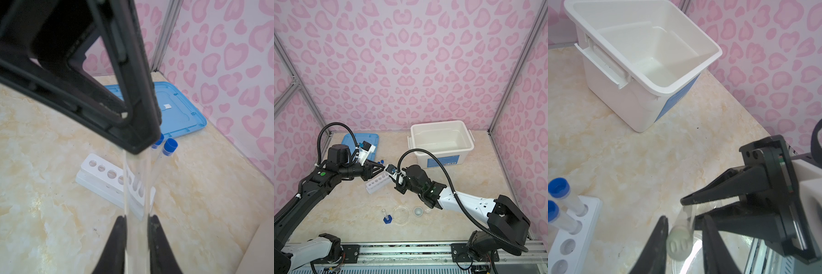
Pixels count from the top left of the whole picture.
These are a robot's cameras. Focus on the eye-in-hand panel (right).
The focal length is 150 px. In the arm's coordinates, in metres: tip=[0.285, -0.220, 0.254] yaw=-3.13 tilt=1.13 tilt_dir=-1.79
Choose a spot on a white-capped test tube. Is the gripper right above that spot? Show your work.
White-capped test tube: pixel (679, 244)
Going straight down, the gripper lands at: (623, 244)
Offset right in the picture ~ -0.004 m
Offset up in the picture ~ -0.009 m
Picture right, in the arm's axes = (cos(yaw), sin(yaw)) = (cos(-3.13), sin(-3.13)) = (-1.000, -0.012)
Picture up, in the arm's axes = (-sin(yaw), cos(yaw)) = (0.012, -1.000)
Move = offset right * picture right + offset up * picture up = -0.004 * (-1.000, -0.012) + (-0.009) * (0.012, -1.000) = (0.004, 0.009) m
Target = tip + move = (0.285, -0.220) + (0.004, 0.009) = (0.289, -0.211) m
Length of the move = sqrt(0.004**2 + 0.009**2) = 0.010 m
Lined up (within 0.02 m)? 0.010 < 0.02, so yes
